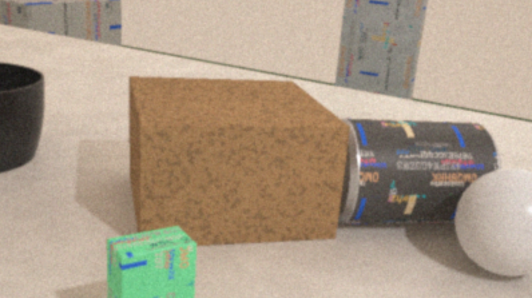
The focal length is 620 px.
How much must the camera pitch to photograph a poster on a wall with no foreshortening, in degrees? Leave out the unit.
18
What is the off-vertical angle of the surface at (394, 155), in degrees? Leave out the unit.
37
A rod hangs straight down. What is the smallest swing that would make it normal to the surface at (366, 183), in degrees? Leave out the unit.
82
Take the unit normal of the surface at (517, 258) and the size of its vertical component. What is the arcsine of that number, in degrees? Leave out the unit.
18
